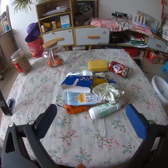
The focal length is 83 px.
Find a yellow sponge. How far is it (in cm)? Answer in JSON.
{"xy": [97, 65], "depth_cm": 36.6}
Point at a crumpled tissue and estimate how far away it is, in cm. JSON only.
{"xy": [109, 92], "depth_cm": 21.1}
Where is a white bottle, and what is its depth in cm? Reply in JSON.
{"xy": [103, 110], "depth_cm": 22.5}
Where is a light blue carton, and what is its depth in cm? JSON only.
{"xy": [80, 99], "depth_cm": 24.9}
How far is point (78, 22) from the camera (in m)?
0.727
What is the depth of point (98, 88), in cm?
21.8
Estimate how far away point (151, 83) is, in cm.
33.4
